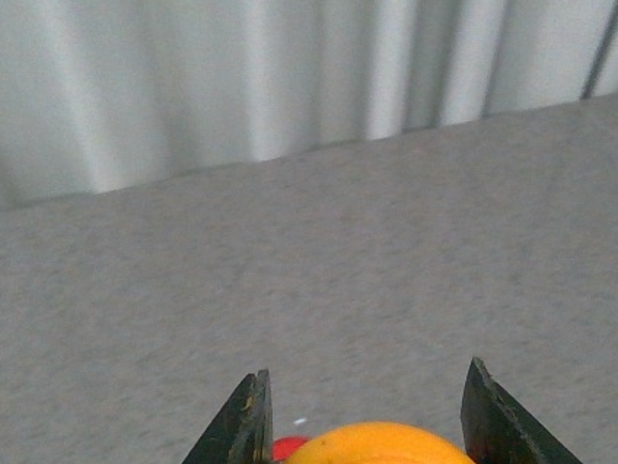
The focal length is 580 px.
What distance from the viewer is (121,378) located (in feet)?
1.169

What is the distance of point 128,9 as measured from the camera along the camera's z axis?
1.406ft

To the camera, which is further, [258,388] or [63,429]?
[63,429]

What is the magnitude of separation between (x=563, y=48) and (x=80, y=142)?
17.78 inches

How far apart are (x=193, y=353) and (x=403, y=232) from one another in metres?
0.189

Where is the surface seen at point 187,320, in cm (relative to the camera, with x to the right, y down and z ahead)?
(-8.2, 6.0, 39.1)

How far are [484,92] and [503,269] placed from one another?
0.716 feet

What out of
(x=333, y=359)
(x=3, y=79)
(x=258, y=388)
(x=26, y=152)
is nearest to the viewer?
(x=258, y=388)

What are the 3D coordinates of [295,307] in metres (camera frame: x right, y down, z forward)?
(-0.010, 0.052, 0.401)

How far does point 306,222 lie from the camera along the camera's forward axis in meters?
0.467

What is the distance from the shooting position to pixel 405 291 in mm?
413

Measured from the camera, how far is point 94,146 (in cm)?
47.0

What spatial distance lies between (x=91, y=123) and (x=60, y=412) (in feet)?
0.742

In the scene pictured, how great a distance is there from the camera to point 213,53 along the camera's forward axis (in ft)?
1.547

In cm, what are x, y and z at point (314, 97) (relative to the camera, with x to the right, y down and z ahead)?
(0.5, -12.0, 53.0)

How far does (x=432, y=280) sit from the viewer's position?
1.381 ft

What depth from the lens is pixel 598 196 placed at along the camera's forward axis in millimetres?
494

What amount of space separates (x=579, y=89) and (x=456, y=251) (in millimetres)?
285

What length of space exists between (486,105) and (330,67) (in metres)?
0.173

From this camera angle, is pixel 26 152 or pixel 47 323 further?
pixel 26 152

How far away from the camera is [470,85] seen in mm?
558

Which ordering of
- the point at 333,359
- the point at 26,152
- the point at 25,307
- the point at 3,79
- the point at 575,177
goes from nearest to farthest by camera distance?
the point at 333,359, the point at 25,307, the point at 3,79, the point at 26,152, the point at 575,177
